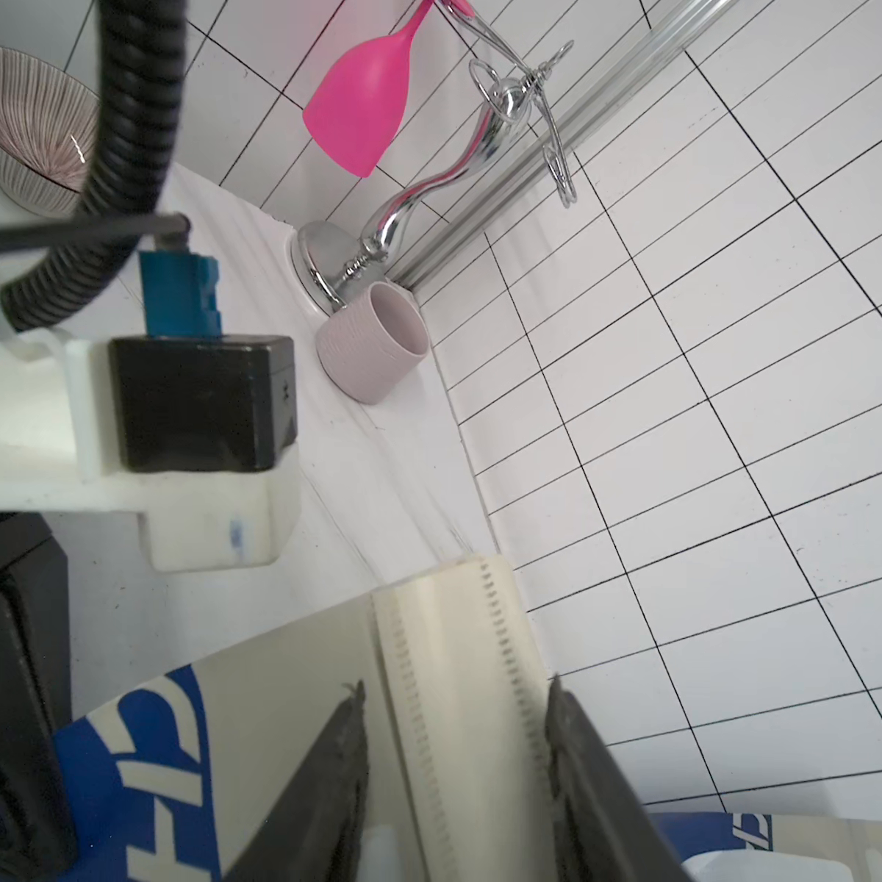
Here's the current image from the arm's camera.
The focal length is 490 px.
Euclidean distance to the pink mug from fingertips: 437 millimetres.
